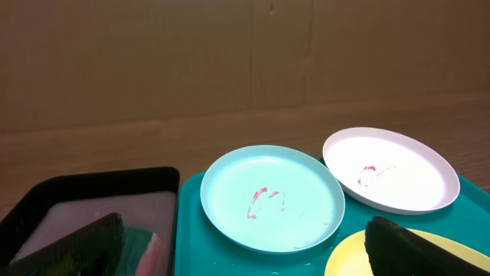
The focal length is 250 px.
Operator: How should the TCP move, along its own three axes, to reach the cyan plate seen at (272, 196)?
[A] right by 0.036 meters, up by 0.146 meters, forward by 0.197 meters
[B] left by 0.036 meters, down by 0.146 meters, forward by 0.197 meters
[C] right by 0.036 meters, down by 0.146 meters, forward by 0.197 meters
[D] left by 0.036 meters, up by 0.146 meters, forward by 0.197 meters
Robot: C
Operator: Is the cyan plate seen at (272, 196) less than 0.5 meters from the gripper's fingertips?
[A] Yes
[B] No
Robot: A
